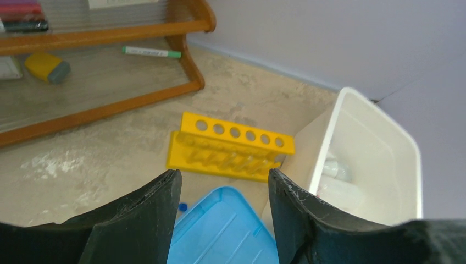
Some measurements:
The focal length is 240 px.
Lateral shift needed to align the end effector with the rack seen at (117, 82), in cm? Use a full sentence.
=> Seen from the wrist camera, the rack seen at (117, 82) is offset from the fingertips by 23.2 centimetres left.
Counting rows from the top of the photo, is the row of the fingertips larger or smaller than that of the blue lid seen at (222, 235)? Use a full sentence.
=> The row number is smaller for the fingertips.
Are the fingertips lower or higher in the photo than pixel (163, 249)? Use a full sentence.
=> The fingertips are higher in the photo.
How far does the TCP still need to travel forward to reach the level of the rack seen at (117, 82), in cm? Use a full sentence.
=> The remaining forward travel before the fingers are even with the rack seen at (117, 82) is 31.2 centimetres.
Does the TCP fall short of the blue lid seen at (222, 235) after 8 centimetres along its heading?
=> No
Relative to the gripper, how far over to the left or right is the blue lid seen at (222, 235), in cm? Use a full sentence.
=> The lateral shift required before the jaws line up with the blue lid seen at (222, 235) is 1.4 centimetres left.
